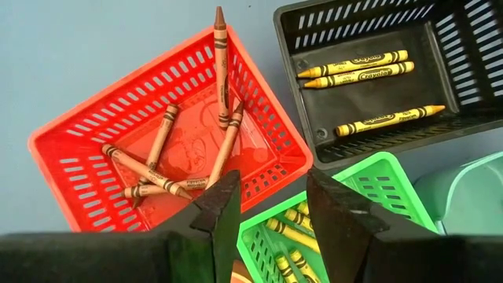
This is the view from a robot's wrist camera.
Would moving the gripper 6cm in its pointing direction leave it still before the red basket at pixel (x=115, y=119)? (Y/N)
Y
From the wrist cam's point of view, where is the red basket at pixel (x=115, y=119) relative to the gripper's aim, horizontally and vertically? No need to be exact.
Slide 11cm to the left and 0cm up.
